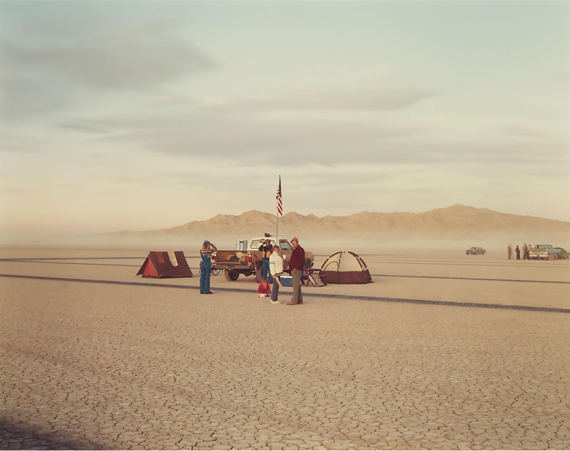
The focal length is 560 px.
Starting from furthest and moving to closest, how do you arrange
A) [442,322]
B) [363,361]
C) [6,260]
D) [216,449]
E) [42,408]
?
[6,260] → [442,322] → [363,361] → [42,408] → [216,449]

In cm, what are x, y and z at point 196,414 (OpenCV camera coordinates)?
(-91, 193, 568)

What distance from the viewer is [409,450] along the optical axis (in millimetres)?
4773

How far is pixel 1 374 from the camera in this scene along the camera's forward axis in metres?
7.30

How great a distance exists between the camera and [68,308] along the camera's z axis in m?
13.7

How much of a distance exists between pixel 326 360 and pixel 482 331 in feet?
13.3

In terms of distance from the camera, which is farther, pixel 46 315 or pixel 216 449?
pixel 46 315

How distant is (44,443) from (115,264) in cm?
3311

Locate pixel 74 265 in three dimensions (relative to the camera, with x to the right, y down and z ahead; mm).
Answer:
(-13087, 2516, 34688)

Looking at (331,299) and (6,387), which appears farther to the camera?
(331,299)

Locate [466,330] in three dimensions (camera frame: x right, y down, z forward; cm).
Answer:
(352, 202, 1078)

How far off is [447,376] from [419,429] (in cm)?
214

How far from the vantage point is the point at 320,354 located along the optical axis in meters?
8.46

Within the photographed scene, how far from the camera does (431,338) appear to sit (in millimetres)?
9883

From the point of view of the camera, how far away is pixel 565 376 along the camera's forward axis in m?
7.29

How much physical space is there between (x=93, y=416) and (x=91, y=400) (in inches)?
21.2

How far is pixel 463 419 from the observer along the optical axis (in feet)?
18.3

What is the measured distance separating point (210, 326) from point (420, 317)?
470 cm

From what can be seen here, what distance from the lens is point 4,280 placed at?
74.0ft

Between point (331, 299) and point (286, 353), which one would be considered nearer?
point (286, 353)

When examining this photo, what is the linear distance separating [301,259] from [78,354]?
7602 mm

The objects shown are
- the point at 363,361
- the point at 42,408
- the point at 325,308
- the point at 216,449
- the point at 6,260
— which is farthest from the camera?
the point at 6,260

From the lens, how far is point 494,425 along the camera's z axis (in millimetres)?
5402
